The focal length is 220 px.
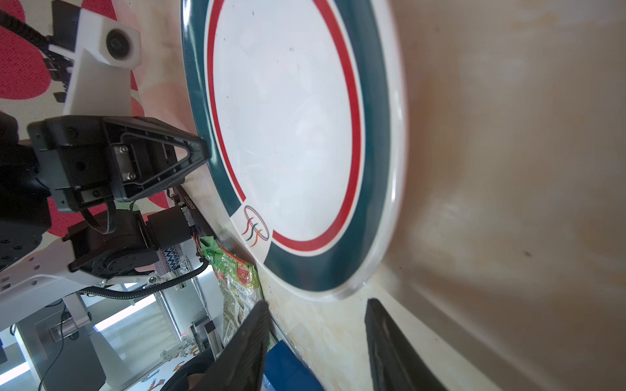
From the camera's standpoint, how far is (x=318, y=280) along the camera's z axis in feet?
0.385

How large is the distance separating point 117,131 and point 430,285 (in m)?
0.218

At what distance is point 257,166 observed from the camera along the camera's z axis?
0.143m

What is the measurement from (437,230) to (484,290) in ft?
0.072

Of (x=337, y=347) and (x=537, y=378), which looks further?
(x=337, y=347)

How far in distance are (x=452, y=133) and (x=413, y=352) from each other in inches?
2.43

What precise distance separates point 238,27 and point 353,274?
12.6 centimetres

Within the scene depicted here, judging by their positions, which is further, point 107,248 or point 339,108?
point 107,248

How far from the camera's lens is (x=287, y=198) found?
0.126 metres

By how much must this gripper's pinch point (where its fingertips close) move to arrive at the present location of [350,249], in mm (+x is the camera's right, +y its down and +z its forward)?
(16, -26, 2)

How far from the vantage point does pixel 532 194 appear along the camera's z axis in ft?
0.176

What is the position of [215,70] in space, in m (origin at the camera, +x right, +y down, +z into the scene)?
(-0.066, -0.074, 0.146)

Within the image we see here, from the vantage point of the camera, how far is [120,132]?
0.534 ft

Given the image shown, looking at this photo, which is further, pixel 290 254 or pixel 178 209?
pixel 178 209

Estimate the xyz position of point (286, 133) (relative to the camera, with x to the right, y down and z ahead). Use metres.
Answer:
(-0.013, -0.025, 0.106)

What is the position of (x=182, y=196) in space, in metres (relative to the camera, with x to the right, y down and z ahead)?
(-0.226, 0.010, 0.377)

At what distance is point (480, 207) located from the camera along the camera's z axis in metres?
0.064

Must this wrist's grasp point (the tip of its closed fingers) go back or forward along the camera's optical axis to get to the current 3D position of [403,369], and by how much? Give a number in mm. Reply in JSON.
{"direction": "back", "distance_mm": 35}

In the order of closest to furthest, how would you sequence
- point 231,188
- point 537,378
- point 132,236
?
point 537,378, point 231,188, point 132,236

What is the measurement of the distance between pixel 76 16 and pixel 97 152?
89mm

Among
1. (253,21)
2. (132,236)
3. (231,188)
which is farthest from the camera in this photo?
(132,236)

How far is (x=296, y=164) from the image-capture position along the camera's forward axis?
10.8 cm

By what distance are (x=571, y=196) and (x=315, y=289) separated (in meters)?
0.103

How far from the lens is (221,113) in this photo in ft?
0.527

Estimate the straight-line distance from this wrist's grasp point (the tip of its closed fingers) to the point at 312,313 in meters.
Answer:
0.076

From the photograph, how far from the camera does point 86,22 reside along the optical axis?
6.03 inches

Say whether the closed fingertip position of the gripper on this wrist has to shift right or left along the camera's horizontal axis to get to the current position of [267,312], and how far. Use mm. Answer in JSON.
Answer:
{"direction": "left", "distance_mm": 20}
